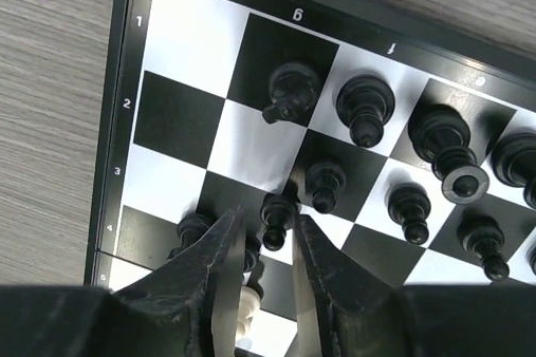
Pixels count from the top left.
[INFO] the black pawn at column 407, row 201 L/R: right
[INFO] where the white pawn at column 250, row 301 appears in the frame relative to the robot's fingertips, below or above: below
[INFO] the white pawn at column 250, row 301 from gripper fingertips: 5.7 centimetres
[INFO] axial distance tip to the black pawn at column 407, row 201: 0.7 centimetres
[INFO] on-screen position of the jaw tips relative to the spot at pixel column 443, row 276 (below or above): above
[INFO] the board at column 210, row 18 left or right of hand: left
